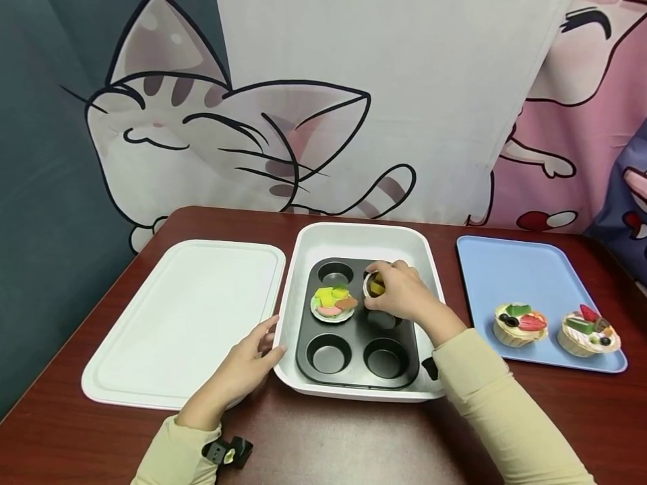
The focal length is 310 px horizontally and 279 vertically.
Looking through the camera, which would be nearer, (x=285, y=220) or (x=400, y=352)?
(x=400, y=352)

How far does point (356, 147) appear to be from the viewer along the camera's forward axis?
626 mm

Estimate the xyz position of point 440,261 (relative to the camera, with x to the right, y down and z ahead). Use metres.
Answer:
(0.248, 0.045, 0.661)

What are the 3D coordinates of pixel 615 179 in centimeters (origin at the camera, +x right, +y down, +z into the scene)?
(56.5, -13.6, 60.0)

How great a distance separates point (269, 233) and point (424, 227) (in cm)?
37.2

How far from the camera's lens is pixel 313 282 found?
57.8 cm

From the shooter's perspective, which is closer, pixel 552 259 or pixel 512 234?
pixel 552 259

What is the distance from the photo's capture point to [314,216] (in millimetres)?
775

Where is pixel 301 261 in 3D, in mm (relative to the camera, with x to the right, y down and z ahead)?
(-42, 40, 615)

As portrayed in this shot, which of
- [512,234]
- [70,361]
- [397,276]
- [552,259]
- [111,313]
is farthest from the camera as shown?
[512,234]

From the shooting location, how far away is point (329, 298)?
50.0 centimetres

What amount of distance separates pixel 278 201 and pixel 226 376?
19.08 inches

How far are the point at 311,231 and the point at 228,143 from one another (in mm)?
268

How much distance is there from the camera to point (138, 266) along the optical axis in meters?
0.62

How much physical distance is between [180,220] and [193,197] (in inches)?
2.73

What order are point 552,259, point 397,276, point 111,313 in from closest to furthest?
point 397,276 < point 111,313 < point 552,259

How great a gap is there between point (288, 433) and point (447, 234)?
1.823ft

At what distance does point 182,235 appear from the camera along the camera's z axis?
0.71 metres

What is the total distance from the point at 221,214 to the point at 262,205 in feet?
0.34

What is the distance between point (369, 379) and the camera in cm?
44.3

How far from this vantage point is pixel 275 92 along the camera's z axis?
0.56m

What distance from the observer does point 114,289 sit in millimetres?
583

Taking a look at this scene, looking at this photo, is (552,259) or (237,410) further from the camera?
(552,259)
